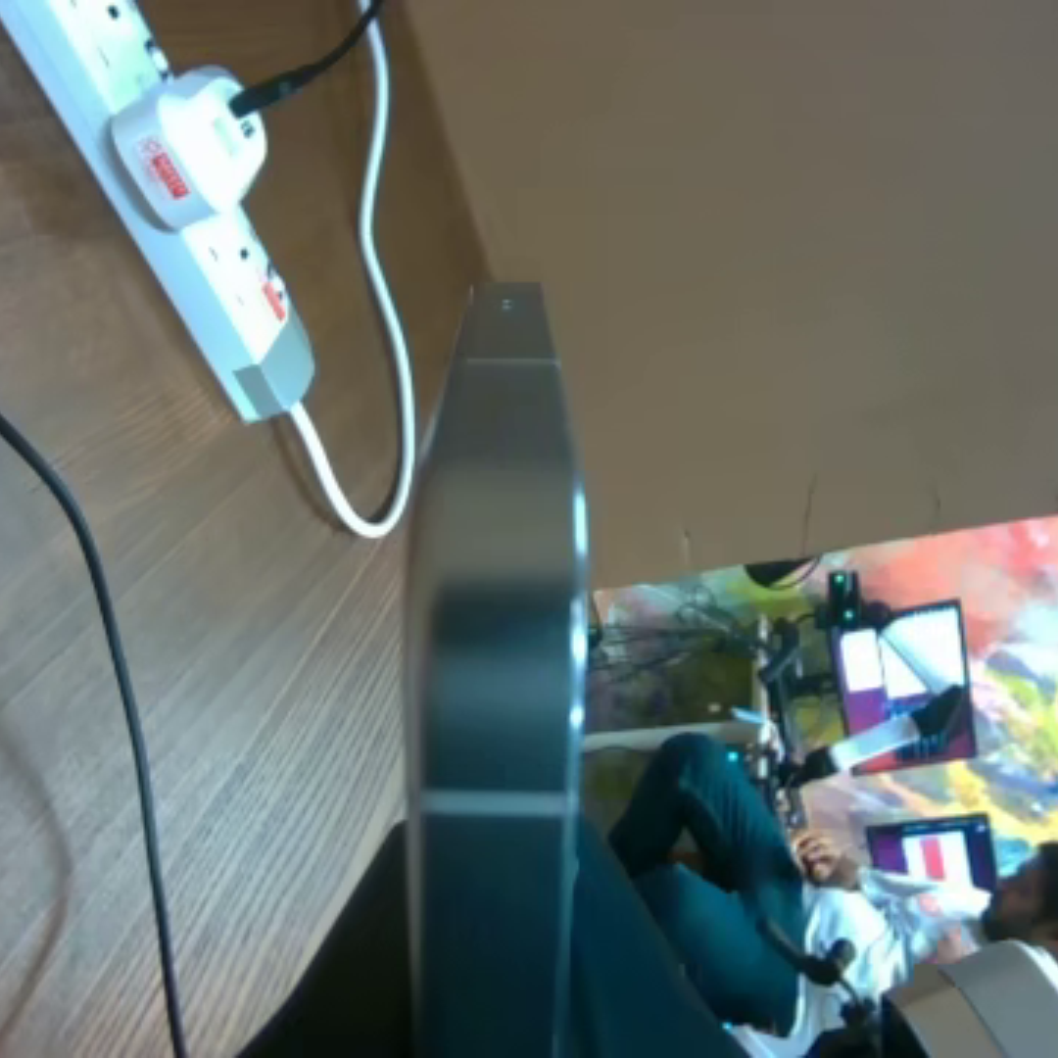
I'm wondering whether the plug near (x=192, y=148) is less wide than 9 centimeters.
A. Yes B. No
A
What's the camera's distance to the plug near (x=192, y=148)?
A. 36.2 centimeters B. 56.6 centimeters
A
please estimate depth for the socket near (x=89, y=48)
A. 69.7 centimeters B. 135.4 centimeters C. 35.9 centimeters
C
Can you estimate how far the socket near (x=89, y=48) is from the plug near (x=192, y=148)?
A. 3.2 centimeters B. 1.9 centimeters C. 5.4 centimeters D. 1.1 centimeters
C
